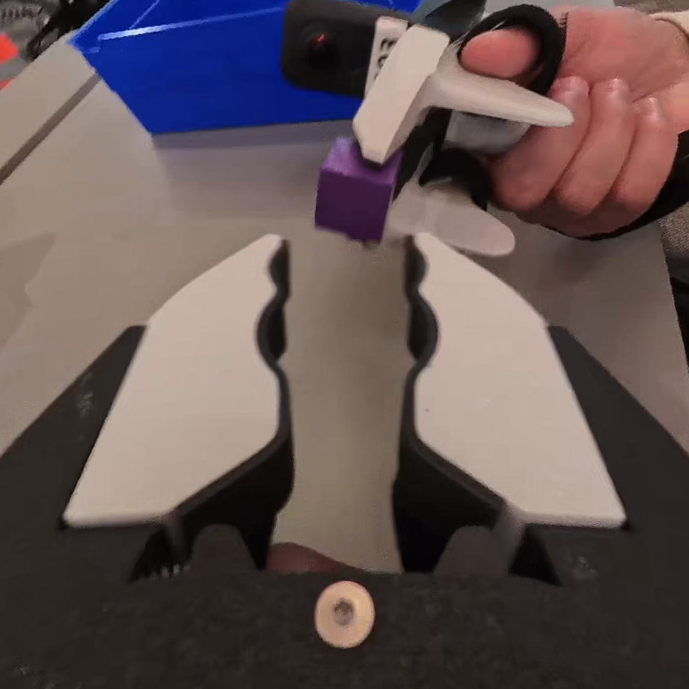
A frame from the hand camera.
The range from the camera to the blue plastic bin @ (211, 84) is 38.6 cm.
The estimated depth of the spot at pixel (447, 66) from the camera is 14.1 cm.
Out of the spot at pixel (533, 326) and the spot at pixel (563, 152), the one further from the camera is the spot at pixel (563, 152).
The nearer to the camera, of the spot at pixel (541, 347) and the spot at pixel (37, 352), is the spot at pixel (541, 347).
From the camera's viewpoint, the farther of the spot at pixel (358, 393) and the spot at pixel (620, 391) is the spot at pixel (358, 393).
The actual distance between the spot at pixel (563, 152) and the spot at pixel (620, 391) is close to 13.1 cm.
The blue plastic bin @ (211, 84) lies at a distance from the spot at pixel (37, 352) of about 24.8 cm.
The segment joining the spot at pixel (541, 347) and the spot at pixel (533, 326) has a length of 0.6 cm.
